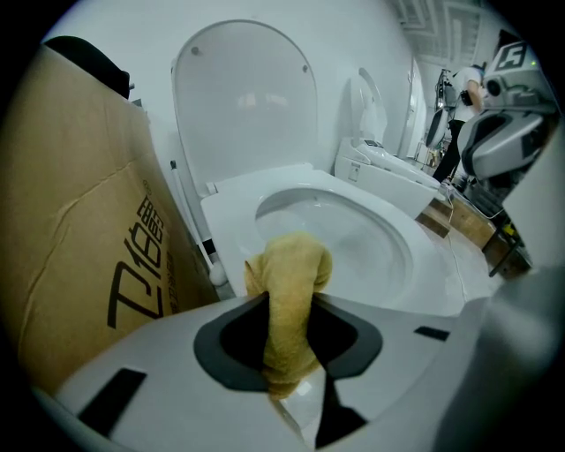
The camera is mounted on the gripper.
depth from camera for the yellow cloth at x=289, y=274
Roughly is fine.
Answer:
Its depth is about 97 millimetres.
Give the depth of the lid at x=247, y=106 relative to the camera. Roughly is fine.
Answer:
It's 219 millimetres away.
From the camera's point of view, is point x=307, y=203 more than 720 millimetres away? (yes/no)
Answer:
No.
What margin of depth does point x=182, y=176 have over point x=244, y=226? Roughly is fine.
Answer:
Approximately 195 millimetres.
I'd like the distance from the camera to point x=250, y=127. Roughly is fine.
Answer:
The camera is 248 millimetres from point x=250, y=127.
